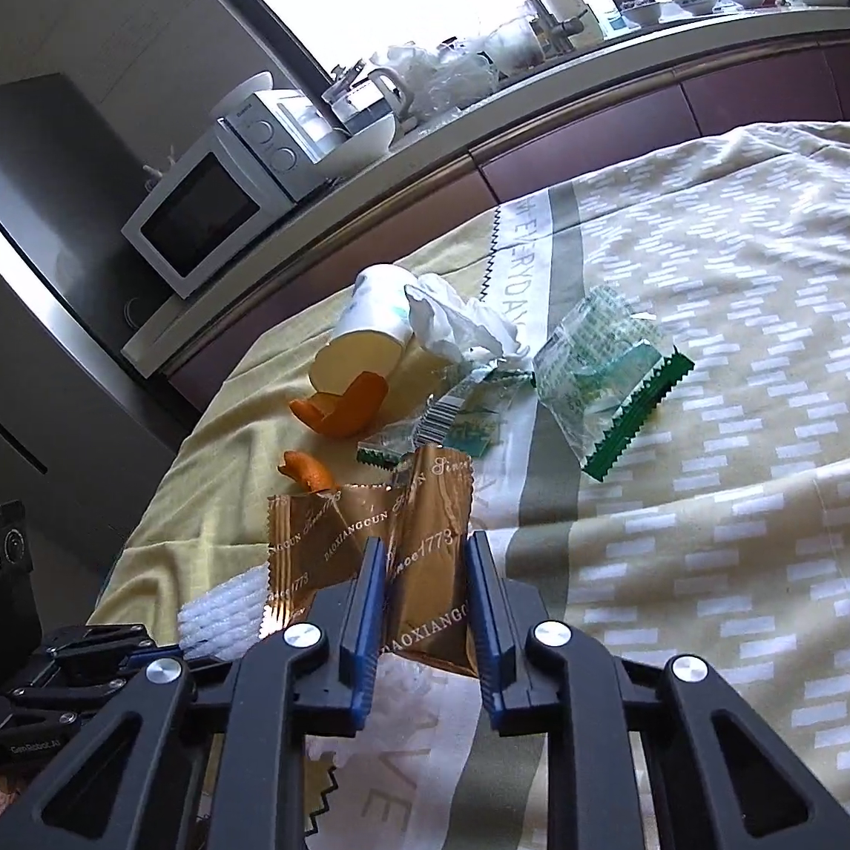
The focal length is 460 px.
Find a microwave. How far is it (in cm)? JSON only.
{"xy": [252, 167], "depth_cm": 71.2}
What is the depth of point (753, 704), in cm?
7.7
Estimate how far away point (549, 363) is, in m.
0.175
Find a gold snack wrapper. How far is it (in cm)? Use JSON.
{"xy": [317, 532], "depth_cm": 13.5}
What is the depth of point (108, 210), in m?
0.841
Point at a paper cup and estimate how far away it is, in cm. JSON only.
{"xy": [371, 334], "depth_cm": 24.2}
